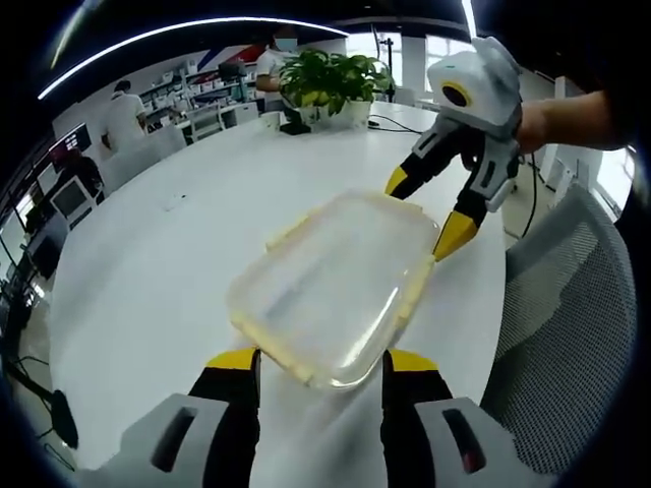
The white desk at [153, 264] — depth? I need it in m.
0.257 m

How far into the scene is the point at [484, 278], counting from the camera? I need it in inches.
8.5 in

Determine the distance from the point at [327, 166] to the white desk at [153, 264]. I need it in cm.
38.6 cm

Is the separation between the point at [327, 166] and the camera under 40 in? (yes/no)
yes

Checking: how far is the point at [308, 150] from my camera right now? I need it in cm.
51.9 cm

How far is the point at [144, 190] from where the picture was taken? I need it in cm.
48.4 cm

